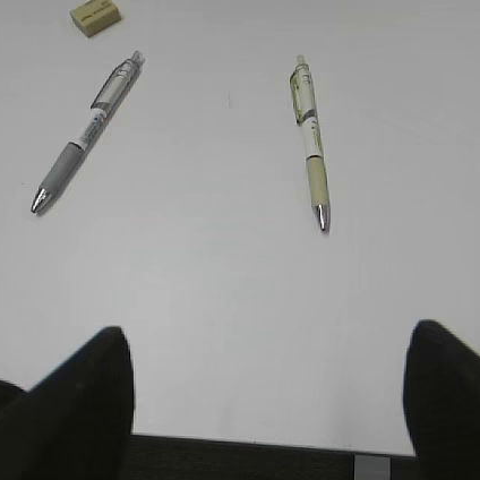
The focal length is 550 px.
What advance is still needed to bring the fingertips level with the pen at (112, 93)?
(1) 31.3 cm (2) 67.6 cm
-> (1) 31.3 cm
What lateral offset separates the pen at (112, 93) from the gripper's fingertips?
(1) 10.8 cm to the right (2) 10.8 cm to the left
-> (2) 10.8 cm to the left
